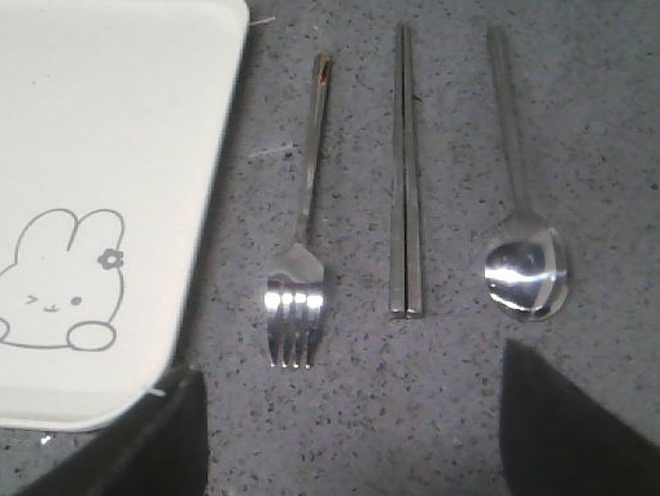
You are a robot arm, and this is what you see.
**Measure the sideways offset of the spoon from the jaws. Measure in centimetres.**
right by 7.6

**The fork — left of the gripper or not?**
yep

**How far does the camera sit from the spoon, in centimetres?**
28.3

